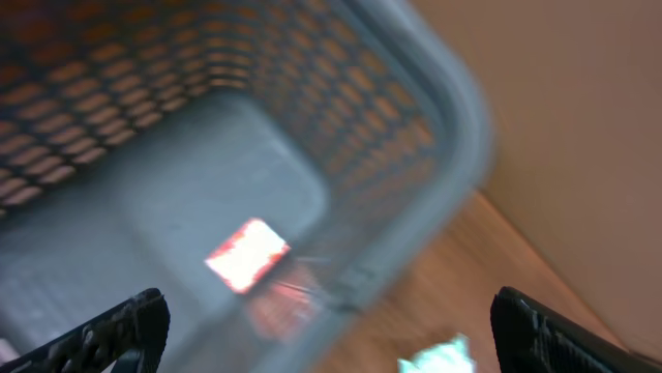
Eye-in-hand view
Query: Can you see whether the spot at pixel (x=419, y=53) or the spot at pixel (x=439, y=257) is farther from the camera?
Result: spot at pixel (x=439, y=257)
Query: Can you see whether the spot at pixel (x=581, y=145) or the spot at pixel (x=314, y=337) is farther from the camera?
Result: spot at pixel (x=581, y=145)
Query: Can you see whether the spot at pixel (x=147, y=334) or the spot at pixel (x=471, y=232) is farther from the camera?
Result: spot at pixel (x=471, y=232)
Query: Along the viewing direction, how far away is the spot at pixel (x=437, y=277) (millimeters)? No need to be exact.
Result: 497
